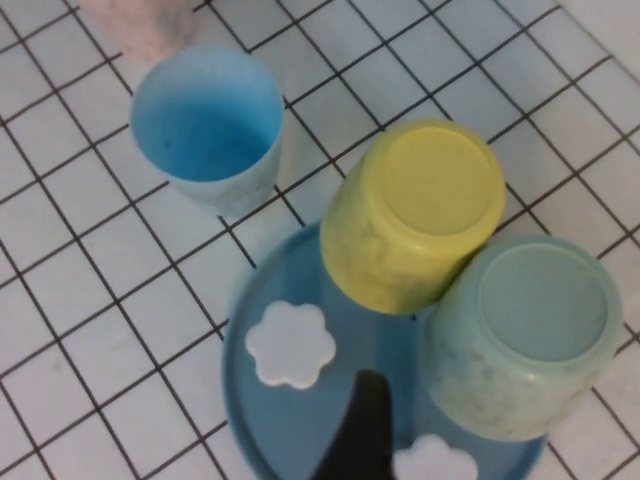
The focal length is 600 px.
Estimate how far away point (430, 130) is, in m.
0.241
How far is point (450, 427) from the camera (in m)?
0.347
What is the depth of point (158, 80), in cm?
31.7
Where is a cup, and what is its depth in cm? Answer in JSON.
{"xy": [207, 110], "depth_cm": 35.5}
